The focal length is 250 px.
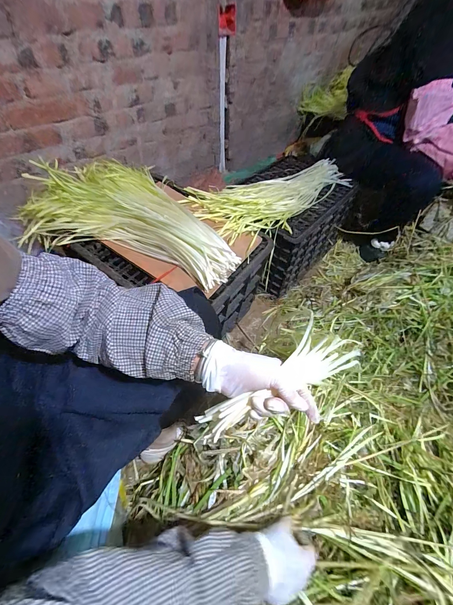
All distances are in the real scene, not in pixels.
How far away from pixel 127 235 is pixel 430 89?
102.5cm

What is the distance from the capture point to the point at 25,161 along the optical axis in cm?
81.4

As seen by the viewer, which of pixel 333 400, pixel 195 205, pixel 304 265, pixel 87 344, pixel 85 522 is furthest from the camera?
pixel 304 265

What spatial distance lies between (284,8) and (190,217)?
162.2cm

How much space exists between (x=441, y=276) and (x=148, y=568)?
3.263ft

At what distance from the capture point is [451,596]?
0.36 meters

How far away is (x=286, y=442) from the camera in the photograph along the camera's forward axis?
0.49m

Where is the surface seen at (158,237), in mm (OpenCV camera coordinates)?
(-163, -156, 607)

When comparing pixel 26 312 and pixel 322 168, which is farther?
pixel 322 168

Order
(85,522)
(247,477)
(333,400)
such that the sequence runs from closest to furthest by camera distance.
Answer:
(85,522), (247,477), (333,400)

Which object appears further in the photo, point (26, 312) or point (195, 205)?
point (195, 205)

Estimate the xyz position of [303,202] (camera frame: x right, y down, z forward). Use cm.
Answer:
(26.1, -34.1, 86.5)

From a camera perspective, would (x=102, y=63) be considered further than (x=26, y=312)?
Yes

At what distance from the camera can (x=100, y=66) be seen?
0.80 m

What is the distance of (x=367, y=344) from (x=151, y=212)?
0.74 meters

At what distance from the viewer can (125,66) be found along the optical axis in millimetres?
845

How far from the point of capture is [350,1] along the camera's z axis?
1.55 metres

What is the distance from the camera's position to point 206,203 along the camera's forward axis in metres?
0.75

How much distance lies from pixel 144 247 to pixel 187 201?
22.7cm

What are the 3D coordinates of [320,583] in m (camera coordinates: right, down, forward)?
(0.146, 0.434, 0.393)

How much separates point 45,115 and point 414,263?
127.3 cm

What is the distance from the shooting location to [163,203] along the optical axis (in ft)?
2.13

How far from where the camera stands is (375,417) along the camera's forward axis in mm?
602
